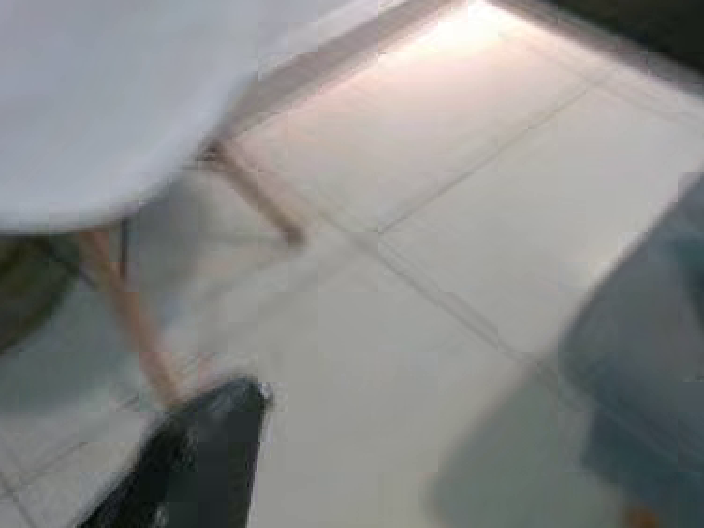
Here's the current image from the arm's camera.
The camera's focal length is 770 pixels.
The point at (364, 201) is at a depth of 121.5 cm.
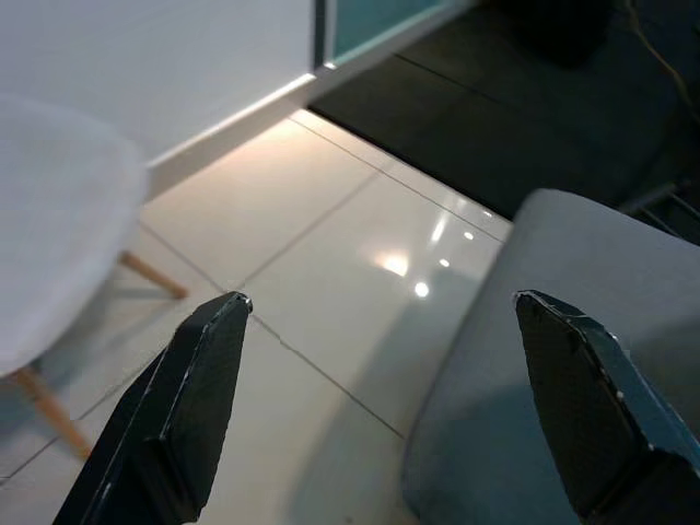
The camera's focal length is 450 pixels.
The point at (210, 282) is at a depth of 96.3 cm.
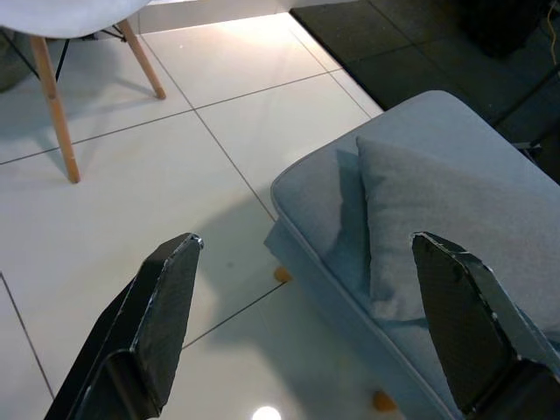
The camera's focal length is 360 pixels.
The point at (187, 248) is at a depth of 10.2 cm.
